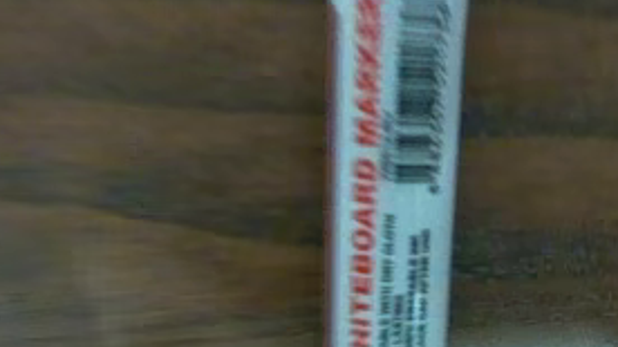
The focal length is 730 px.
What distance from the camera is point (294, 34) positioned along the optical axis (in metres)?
0.096

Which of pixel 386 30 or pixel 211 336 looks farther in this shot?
pixel 211 336

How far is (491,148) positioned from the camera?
0.095 meters

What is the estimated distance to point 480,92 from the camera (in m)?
0.094

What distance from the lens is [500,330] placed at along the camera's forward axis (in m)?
0.099

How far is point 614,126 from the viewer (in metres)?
0.092

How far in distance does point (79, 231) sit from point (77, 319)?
12mm

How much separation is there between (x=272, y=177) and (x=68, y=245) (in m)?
0.029

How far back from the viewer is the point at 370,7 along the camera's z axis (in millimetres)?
79

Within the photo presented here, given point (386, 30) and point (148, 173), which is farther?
point (148, 173)

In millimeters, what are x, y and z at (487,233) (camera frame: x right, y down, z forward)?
(24, 8, 97)

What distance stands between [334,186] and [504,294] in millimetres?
31

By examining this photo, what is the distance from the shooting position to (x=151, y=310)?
0.343 ft

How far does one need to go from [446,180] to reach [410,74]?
0.043 feet

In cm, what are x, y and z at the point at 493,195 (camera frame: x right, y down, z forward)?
(2.5, 0.3, 9.6)

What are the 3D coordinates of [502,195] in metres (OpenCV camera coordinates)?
(0.026, 0.003, 0.095)

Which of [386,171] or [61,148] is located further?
[61,148]

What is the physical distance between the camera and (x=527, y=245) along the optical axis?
0.315ft

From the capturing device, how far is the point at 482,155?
9.5cm

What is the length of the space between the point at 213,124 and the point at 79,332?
3.5 centimetres
